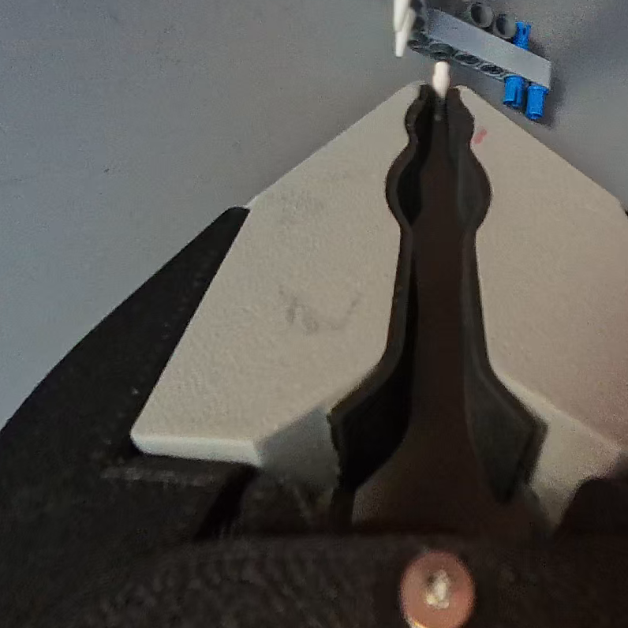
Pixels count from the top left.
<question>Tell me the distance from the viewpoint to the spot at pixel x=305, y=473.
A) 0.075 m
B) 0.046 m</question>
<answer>A</answer>
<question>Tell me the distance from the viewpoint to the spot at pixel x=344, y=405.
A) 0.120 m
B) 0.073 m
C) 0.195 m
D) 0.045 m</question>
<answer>B</answer>
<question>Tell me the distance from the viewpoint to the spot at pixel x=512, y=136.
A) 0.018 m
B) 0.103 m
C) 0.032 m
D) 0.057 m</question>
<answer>B</answer>
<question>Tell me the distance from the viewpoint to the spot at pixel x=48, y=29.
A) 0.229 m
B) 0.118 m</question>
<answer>B</answer>
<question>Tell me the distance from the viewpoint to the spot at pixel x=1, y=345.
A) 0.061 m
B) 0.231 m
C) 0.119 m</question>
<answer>C</answer>
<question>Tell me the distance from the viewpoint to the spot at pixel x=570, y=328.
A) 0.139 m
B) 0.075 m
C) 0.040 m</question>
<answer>B</answer>
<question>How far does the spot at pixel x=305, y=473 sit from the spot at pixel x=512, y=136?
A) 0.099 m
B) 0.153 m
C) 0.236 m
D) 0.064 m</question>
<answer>D</answer>
